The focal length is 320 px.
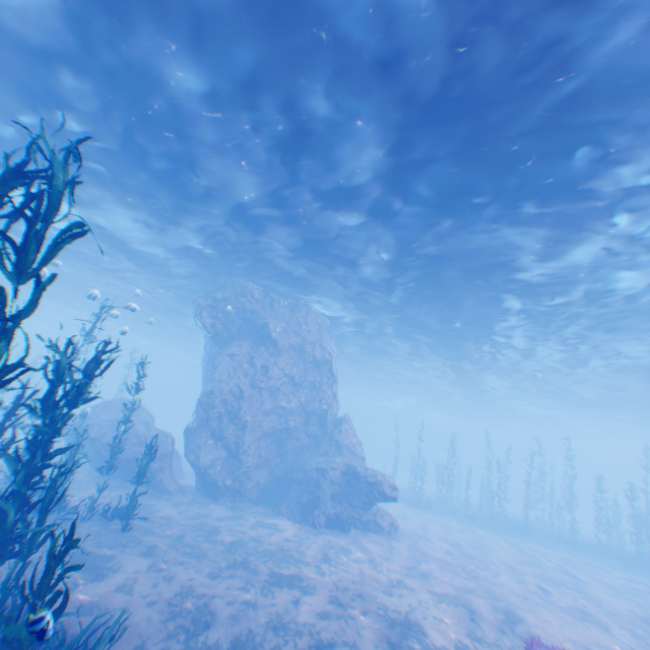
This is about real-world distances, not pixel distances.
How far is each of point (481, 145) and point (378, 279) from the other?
912 cm

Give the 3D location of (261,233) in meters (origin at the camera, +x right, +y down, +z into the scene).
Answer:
(-3.11, -4.51, 15.95)

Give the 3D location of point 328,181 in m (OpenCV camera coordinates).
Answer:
(0.13, -5.24, 11.86)

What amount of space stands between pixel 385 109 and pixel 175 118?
6.82m

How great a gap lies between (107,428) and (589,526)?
6114 cm

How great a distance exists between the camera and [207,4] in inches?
295

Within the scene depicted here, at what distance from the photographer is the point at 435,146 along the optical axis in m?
9.70

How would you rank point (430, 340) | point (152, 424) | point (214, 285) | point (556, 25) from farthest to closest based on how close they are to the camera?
point (430, 340) → point (214, 285) → point (152, 424) → point (556, 25)

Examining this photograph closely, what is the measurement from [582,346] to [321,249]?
18.0 m

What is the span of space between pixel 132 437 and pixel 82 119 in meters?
14.3

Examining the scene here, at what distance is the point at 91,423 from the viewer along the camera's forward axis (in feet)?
59.3

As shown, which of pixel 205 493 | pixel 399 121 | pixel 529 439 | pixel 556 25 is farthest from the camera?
pixel 529 439

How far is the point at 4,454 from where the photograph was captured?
18.9ft

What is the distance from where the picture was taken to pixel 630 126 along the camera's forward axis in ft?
26.6

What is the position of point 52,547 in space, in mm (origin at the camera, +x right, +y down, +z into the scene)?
(-3923, 3207, 4676)

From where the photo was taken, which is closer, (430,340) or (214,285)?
(214,285)

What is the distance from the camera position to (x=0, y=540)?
5.65 m

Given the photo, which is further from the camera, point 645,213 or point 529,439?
point 529,439

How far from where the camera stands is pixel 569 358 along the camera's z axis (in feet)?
75.3

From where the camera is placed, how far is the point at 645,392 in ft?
87.0

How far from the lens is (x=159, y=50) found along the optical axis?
8680 millimetres

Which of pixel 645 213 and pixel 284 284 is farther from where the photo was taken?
pixel 284 284

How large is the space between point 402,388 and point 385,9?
1684 inches
